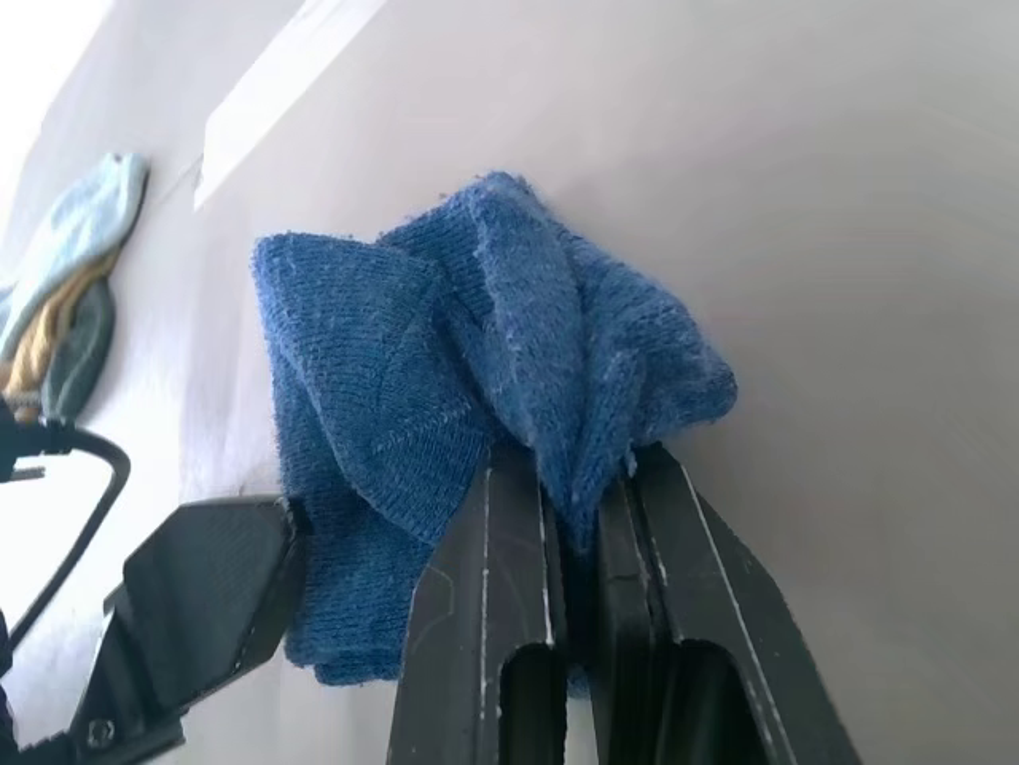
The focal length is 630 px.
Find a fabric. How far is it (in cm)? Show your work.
Location: (480, 327)
Opposite edges: (280, 461), (725, 363)
Apparent size = √((725 - 280)² + (461 - 363)²) = 456 px
Actual size ≈ 7.2 cm
Distance = focal length × actual size / apparent size = 630 × 7.2 / 456 = 9.9 cm
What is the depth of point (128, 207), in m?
0.337
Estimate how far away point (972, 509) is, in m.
0.074
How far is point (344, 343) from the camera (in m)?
0.100
